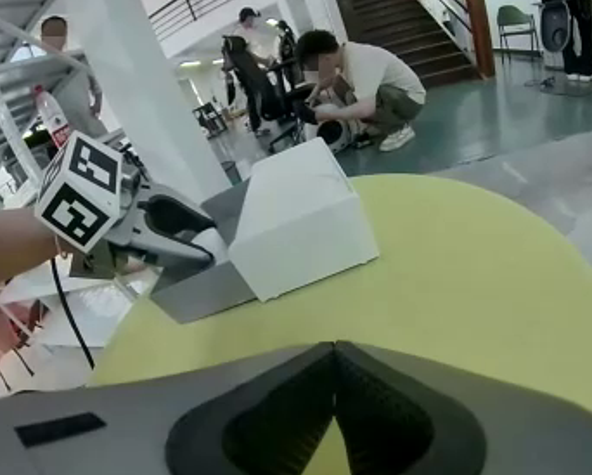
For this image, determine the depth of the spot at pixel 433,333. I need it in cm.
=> 18.7 centimeters.
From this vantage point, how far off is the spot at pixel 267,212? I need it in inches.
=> 11.5 inches.
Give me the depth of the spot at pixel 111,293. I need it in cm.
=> 182.6 centimeters.
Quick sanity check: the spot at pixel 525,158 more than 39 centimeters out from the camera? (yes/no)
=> Yes.
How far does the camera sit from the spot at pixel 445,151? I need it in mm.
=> 1264 millimeters.
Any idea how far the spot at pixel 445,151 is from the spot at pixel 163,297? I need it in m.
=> 1.489 meters.
